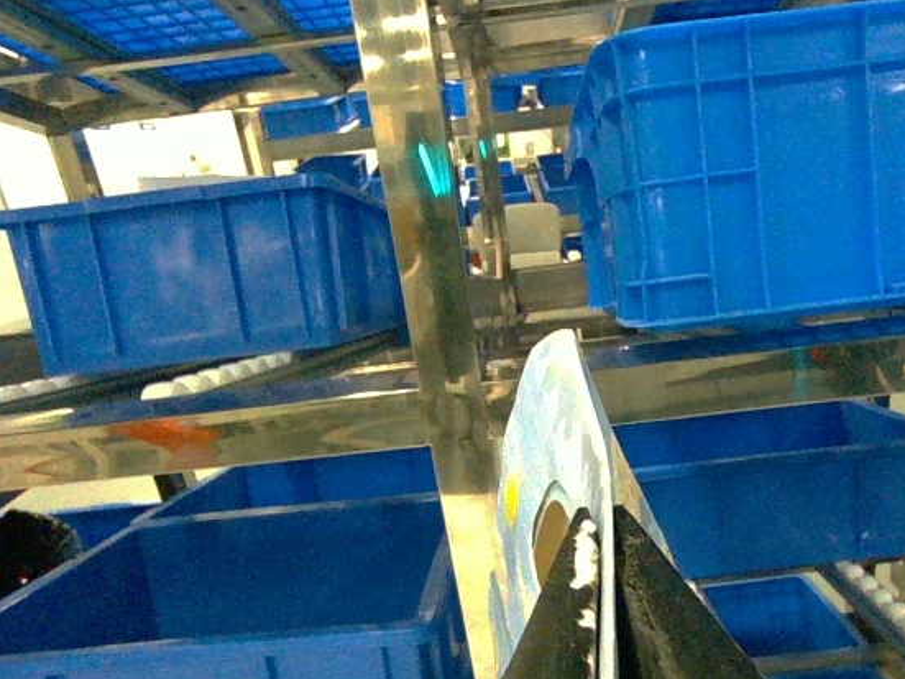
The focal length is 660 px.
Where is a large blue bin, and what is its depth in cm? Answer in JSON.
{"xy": [780, 166], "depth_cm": 36.8}
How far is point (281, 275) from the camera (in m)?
0.68
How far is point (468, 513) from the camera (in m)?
0.43
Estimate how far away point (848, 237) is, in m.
0.38
